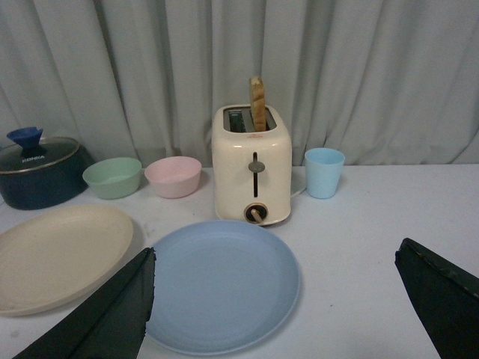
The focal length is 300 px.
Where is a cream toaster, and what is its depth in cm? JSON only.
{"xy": [251, 160], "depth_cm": 44.4}
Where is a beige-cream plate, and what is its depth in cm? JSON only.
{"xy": [58, 254], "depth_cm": 46.7}
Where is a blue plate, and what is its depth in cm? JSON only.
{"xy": [227, 274], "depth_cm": 42.7}
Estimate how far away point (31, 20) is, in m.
0.532
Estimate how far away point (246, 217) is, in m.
0.491
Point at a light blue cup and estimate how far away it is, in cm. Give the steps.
Position in the image: (322, 182)
Edge pixels: (324, 148), (324, 198)
Size in the image = 198 - 148 = 50 px
Real size ≈ 10.3 cm
Depth = focal length × real size / size in the image = 300 × 10.3 / 50 = 61.8 cm
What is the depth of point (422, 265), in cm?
8.6
